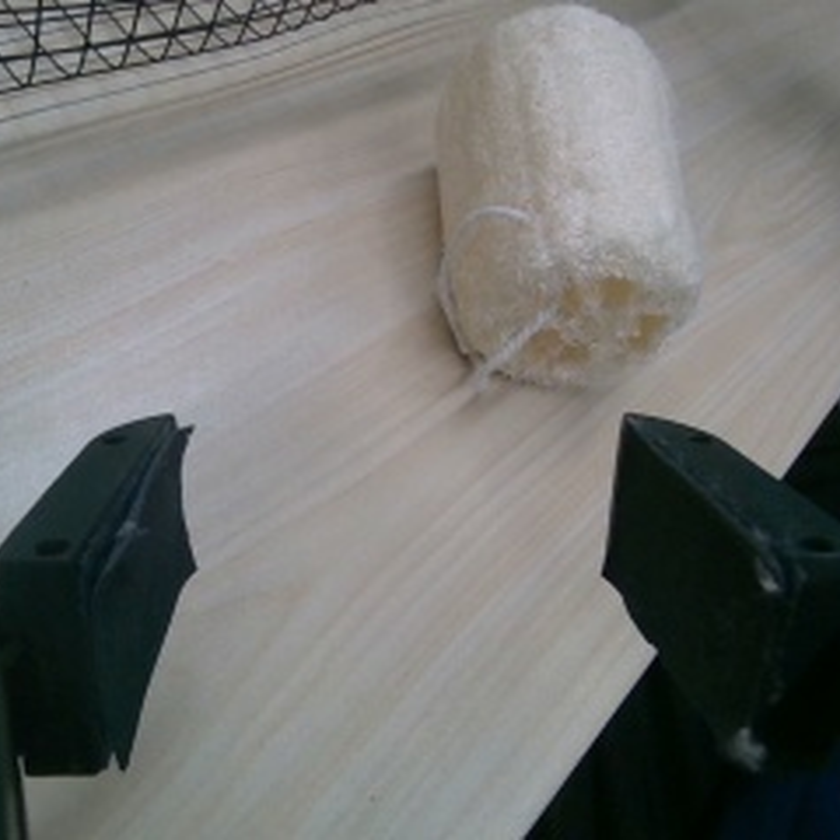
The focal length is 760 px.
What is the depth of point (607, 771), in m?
0.245
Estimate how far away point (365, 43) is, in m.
0.258
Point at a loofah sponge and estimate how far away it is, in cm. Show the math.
Location: (568, 274)
Edge pixels: (443, 201), (681, 194)
Span in the image = √((681 − 443)² + (201 − 194)²) = 238 px
Actual span ≈ 5.8 cm
Depth = focal length × actual span / span in the image = 760 × 5.8 / 238 = 18.5 cm
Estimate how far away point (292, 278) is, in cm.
20.2
